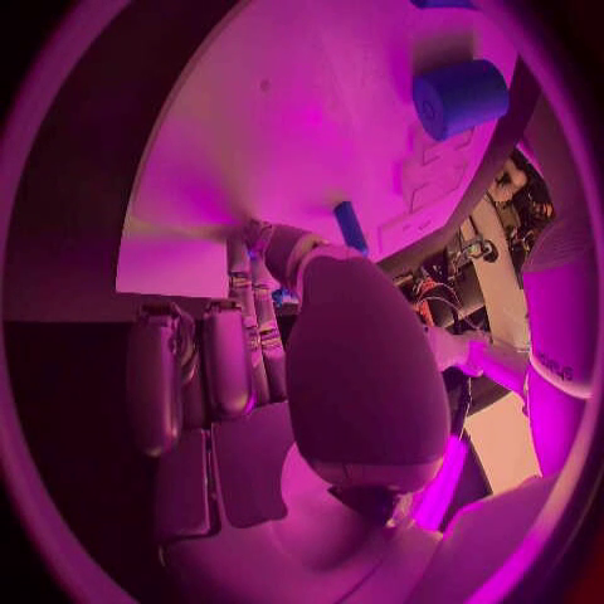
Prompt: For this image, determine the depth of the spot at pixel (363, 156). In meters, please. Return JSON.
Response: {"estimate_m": 0.099}

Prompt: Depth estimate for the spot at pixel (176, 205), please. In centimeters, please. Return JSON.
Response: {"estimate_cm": 8.3}

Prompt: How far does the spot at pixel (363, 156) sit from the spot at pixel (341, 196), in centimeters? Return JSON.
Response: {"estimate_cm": 3.7}

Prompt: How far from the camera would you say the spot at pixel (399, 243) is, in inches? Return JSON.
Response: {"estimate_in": 10.8}

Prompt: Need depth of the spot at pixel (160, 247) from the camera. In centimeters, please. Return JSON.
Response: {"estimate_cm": 10.3}

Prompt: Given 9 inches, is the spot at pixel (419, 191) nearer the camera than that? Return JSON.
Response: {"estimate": true}

